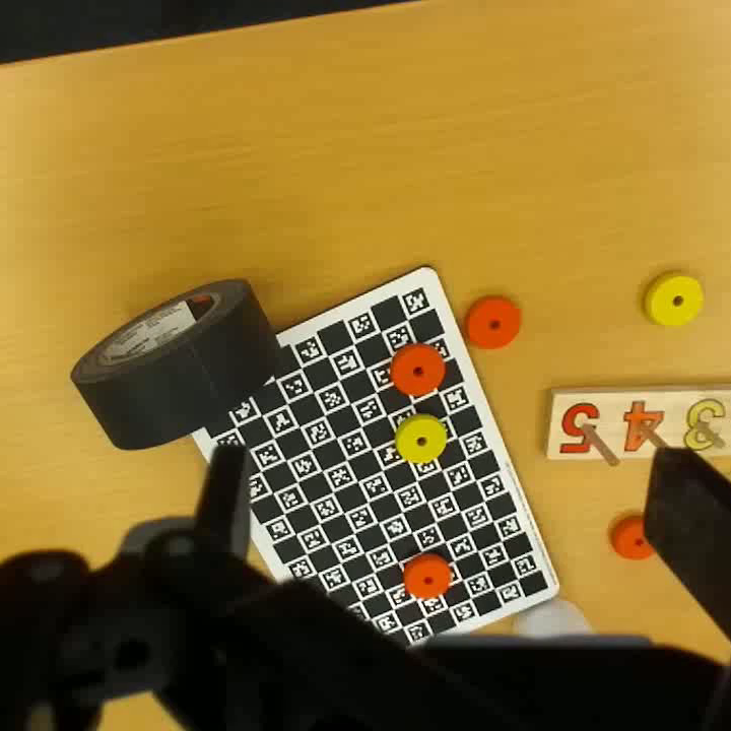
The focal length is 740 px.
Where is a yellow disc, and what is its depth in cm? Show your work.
Pixel: (422, 435)
Opposite edges: (395, 438), (446, 438)
Size in the image = 446 - 395 = 51 px
Real size ≈ 3.7 cm
Distance = focal length * real size / size in the image = 740 * 3.7 / 51 = 53.7 cm
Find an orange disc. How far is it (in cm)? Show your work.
Pixel: (417, 369)
Opposite edges: (391, 370), (445, 370)
Size in the image = 445 - 391 = 54 px
Real size ≈ 3.8 cm
Distance = focal length * real size / size in the image = 740 * 3.8 / 54 = 52.1 cm
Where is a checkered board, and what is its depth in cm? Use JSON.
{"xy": [354, 509], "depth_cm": 55.8}
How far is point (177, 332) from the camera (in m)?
0.460
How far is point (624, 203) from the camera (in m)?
0.486
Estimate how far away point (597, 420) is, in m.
0.537
